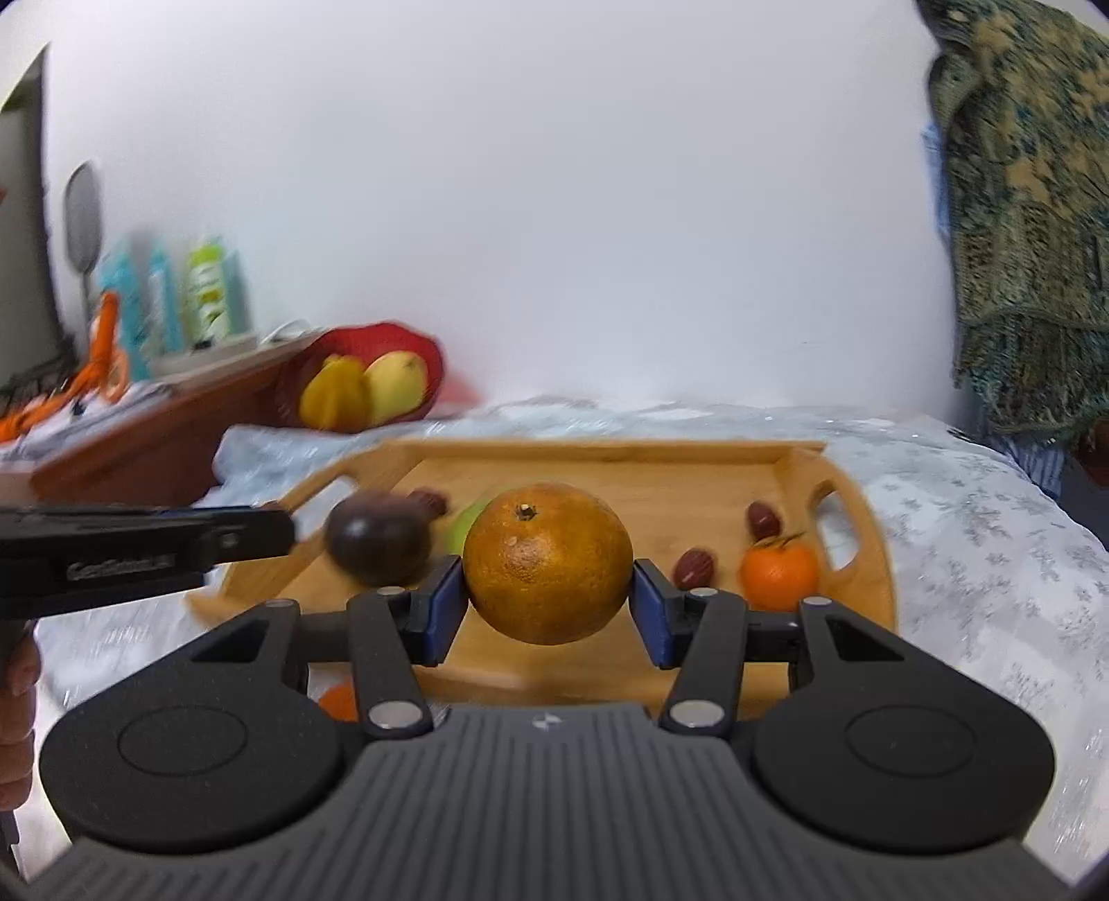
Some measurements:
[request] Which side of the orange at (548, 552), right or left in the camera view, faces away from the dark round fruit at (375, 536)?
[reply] right
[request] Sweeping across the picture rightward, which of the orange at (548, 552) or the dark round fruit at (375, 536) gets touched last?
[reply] the orange
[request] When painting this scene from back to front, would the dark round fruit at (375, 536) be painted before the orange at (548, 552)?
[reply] yes
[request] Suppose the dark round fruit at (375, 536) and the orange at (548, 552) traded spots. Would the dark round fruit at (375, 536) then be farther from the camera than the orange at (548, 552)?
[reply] no
